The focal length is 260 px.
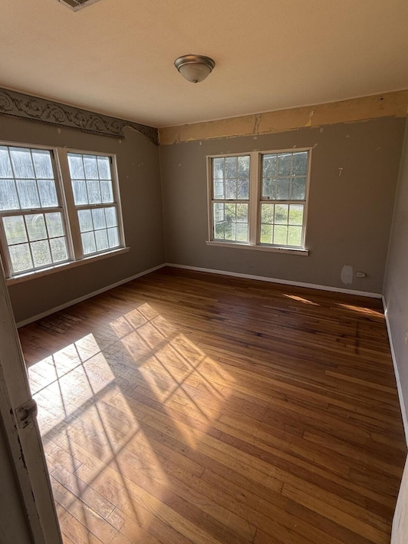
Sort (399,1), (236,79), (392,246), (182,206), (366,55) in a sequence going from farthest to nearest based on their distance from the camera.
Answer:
(182,206)
(392,246)
(236,79)
(366,55)
(399,1)

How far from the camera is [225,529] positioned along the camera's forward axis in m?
1.29

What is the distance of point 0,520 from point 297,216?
3908mm

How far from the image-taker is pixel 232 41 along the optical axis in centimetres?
178

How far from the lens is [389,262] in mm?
3057

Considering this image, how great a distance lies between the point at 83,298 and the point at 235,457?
9.94ft

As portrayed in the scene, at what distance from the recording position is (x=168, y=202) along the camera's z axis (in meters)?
4.88

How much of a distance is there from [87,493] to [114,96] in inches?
137

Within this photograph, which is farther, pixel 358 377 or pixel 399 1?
pixel 358 377

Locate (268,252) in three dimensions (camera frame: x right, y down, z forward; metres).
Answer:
(1.04, -0.32, 4.11)

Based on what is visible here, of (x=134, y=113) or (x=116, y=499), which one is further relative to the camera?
(x=134, y=113)

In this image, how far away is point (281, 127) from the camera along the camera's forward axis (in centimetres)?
350

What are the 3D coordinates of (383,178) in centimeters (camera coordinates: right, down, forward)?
(221, -116, 306)

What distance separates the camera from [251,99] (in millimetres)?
3029

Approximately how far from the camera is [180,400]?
2.02m

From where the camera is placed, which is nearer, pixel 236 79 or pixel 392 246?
pixel 236 79

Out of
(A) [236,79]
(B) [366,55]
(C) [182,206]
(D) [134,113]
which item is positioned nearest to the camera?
(B) [366,55]

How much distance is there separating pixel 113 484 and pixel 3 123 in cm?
334

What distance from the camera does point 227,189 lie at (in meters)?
4.25

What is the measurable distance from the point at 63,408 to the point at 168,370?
2.60 feet

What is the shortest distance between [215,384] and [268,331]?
97 centimetres

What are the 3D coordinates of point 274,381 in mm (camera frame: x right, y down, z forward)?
(580, 875, 2157)

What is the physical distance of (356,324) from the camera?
113 inches
